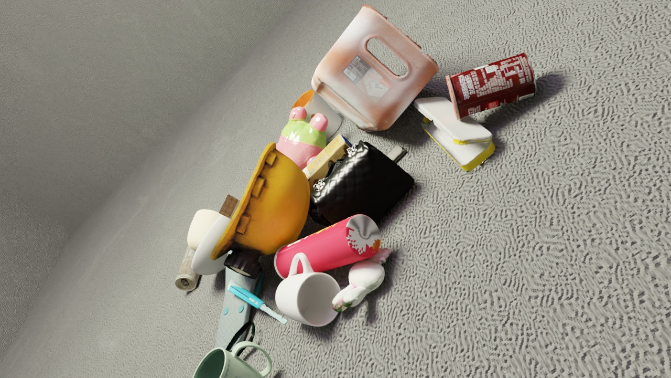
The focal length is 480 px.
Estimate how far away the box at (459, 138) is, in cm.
80.6
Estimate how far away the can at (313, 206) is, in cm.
95.2
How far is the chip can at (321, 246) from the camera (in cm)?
79.8
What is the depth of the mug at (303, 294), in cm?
77.1
